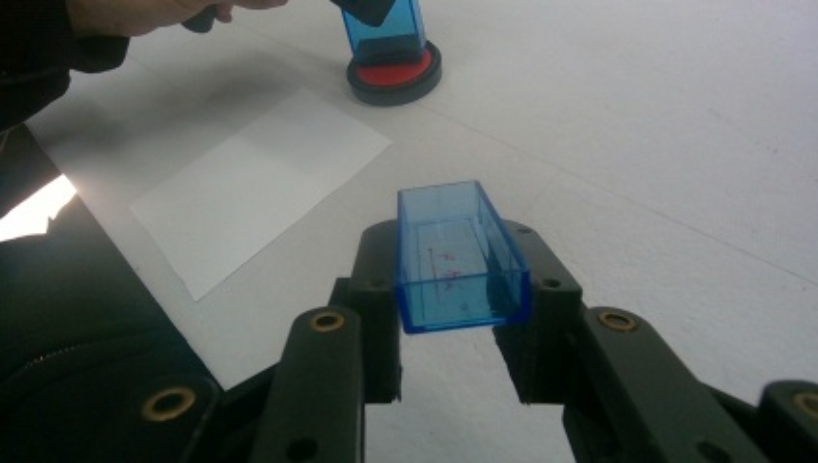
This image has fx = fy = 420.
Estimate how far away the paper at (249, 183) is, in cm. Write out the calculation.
Actual span ~ 14.4 cm
Opposite edges: (164, 252), (339, 112)
Span in the image = sqrt((339 - 164)**2 + (252 - 112)**2) = 224 px
Depth = focal length * actual span / span in the image = 420 * 14.4 / 224 = 27.0 cm
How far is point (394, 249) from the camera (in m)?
0.09
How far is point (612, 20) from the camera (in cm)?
31.0
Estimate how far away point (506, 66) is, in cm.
29.8
